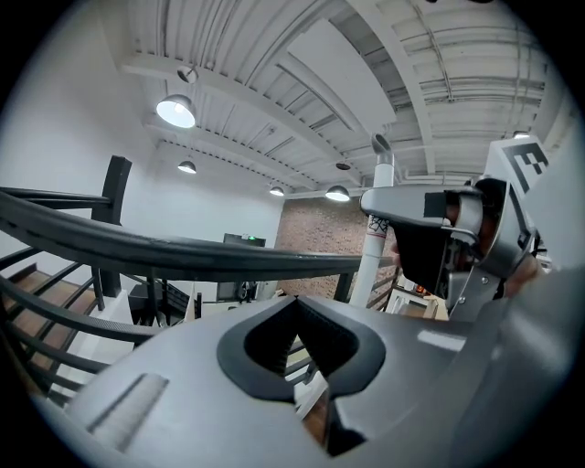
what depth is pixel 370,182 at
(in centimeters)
354.6 centimeters.
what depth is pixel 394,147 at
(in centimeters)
197.5 centimeters.
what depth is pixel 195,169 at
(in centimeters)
298.6 centimeters.
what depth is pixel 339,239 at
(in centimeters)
400.2 centimeters.
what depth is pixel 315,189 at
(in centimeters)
521.9 centimeters.
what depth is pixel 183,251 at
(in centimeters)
20.3 centimeters.
